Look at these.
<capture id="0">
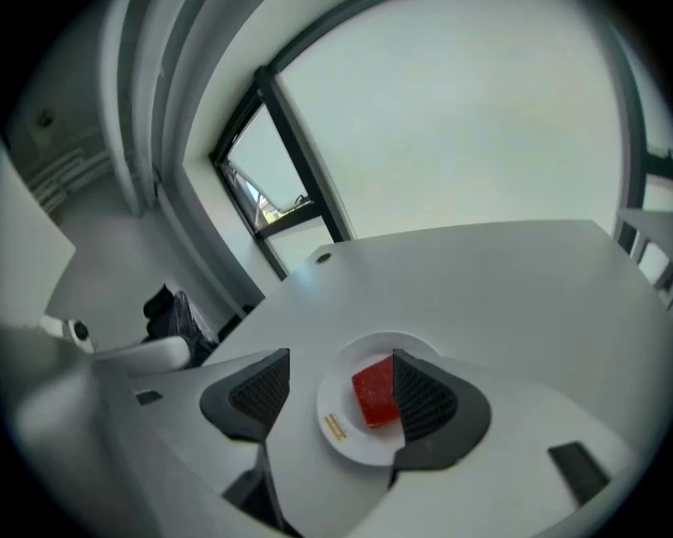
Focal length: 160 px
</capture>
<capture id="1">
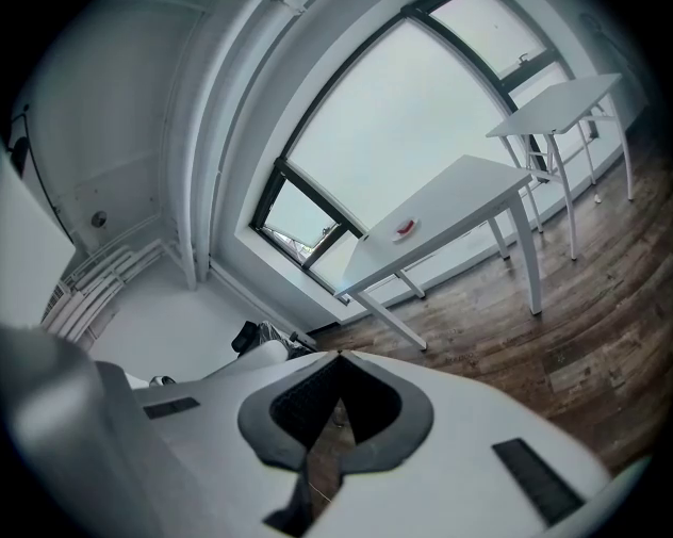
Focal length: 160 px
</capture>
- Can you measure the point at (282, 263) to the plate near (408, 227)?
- 1495 millimetres
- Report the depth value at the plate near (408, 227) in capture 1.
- 584 millimetres
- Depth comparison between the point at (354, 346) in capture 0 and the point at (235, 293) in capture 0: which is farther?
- the point at (235, 293) in capture 0
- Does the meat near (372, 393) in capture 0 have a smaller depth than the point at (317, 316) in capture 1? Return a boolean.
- true
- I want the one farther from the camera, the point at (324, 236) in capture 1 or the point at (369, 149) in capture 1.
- the point at (324, 236) in capture 1
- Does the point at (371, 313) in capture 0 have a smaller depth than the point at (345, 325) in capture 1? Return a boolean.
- true
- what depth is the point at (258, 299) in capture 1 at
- 1974 millimetres
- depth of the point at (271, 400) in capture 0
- 67 millimetres
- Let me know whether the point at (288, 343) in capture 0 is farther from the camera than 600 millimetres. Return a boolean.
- false
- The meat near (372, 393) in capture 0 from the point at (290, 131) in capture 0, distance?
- 927 millimetres
